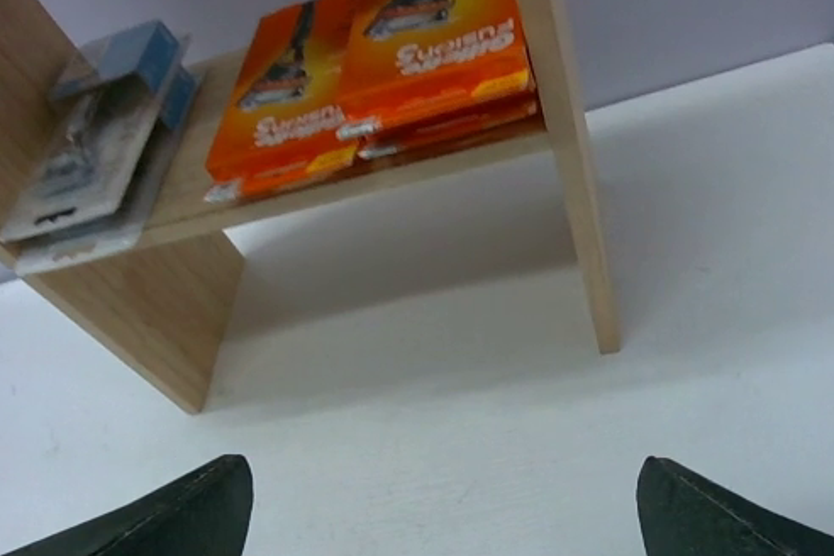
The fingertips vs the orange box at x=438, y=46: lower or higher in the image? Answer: Lower.
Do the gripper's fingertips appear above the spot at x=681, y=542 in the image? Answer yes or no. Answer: Yes.
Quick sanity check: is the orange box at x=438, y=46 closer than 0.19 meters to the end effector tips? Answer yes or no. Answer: No.
